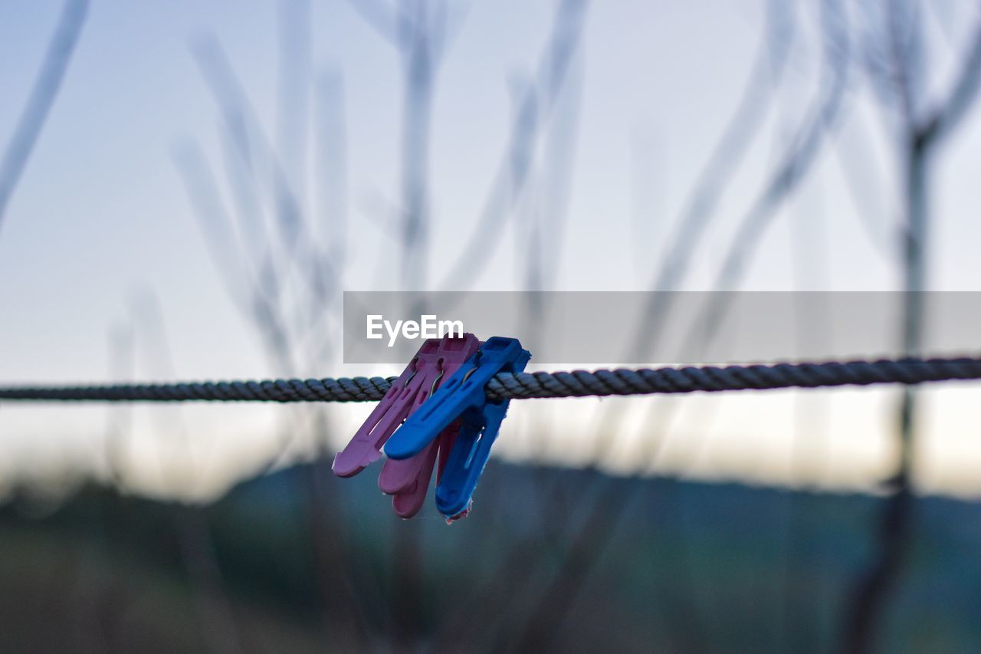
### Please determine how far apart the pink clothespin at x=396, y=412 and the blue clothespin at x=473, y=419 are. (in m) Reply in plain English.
The estimated distance from the blue clothespin at x=473, y=419 to the pink clothespin at x=396, y=412 is 0.030 m.

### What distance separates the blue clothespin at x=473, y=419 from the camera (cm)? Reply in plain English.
The distance between the lens and the blue clothespin at x=473, y=419 is 45.3 cm.

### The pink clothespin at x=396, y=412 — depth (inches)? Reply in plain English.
The distance from the camera to the pink clothespin at x=396, y=412 is 17.6 in.

